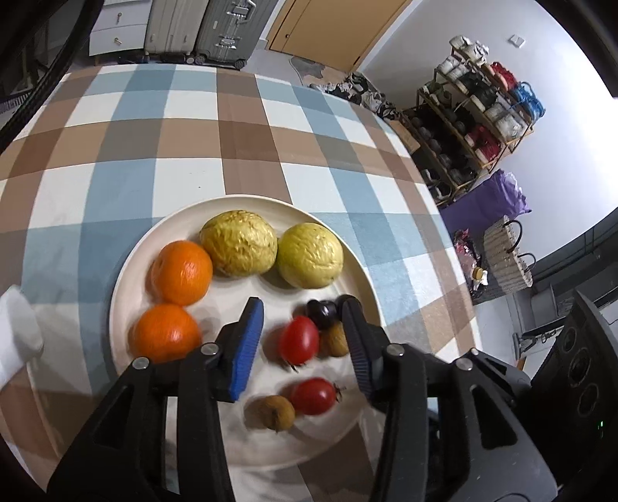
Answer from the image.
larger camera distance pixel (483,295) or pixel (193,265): pixel (483,295)
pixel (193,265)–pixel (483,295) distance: 137.9 cm
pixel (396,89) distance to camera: 190.8 cm
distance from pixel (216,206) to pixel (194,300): 8.0 cm
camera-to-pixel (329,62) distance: 205.7 cm
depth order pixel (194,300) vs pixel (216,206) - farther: pixel (216,206)
